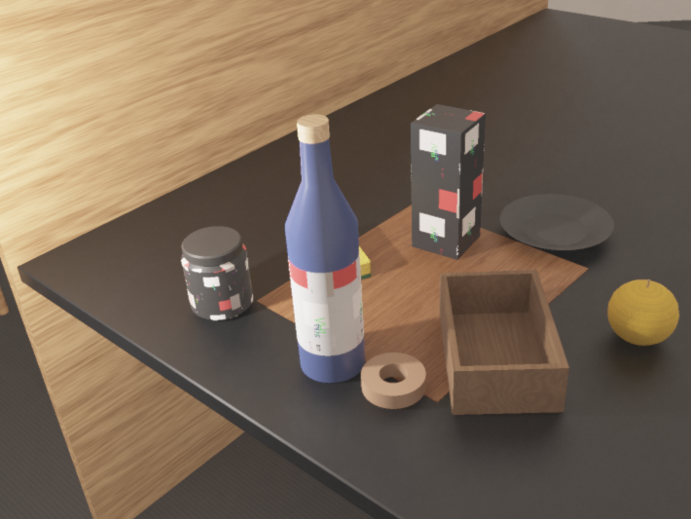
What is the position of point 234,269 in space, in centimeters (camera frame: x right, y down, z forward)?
(-13.7, 1.2, 95.8)

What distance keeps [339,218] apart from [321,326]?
128 mm

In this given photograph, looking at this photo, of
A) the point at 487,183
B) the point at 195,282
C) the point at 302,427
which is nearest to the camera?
the point at 302,427

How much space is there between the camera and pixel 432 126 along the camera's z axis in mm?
996

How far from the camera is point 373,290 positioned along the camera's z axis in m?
1.03

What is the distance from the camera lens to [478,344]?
92.1 cm

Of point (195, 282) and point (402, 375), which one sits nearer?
point (402, 375)

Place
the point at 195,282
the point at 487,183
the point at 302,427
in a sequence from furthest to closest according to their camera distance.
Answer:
the point at 487,183 → the point at 195,282 → the point at 302,427

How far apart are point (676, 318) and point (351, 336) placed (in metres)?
0.37

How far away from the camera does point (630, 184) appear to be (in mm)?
1232

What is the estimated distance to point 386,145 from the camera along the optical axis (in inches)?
55.17

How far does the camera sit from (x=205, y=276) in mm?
950

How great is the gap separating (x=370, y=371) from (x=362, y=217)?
1.231 feet

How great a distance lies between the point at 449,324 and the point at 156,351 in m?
0.36

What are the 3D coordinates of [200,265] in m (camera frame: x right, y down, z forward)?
(-0.176, 0.007, 0.947)

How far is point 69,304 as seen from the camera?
1.05 meters

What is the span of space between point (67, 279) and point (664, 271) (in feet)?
2.66

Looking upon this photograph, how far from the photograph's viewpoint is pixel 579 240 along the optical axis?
1.09 m

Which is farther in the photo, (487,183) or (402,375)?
(487,183)

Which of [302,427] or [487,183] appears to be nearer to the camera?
[302,427]

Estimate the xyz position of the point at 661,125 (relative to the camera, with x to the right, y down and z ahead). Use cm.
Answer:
(56.8, -24.2, 140.9)

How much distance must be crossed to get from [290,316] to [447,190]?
0.26 metres

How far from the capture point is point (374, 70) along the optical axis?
1.60m
